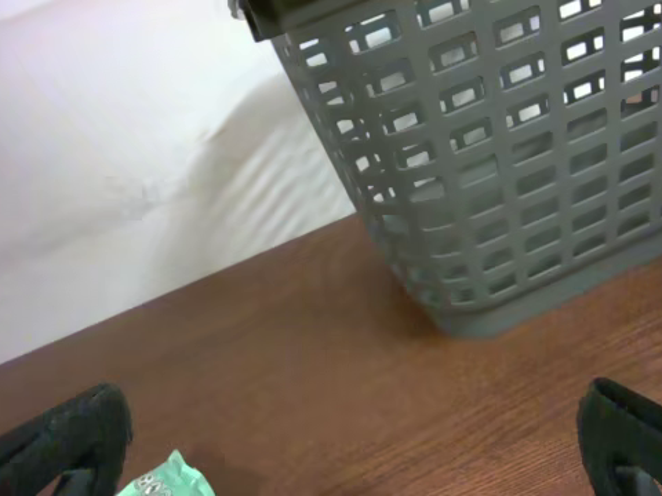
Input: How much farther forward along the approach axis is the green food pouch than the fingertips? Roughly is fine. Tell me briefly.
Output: 14 centimetres along the approach axis.
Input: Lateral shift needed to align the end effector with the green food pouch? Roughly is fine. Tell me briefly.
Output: Should be 14 centimetres left.
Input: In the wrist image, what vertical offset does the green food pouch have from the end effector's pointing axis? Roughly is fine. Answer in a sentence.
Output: That's 21 centimetres down, gripper frame.
